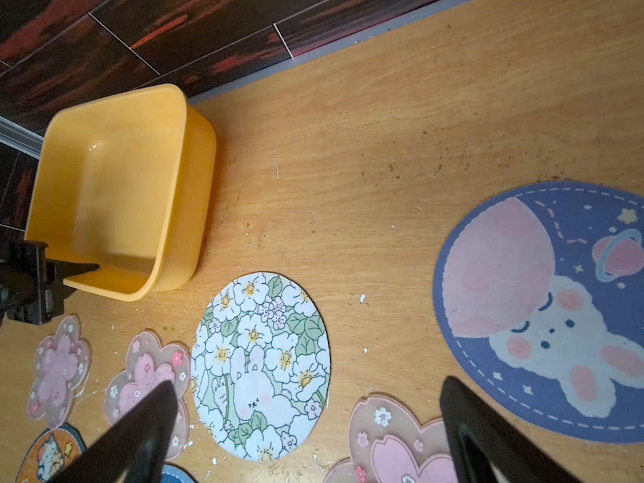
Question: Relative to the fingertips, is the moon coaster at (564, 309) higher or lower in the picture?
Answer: higher

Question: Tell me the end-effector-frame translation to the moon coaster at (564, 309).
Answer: 19.9 cm to the right; 4.6 cm down; 9.9 cm forward

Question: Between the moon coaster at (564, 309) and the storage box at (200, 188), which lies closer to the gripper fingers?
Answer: the moon coaster

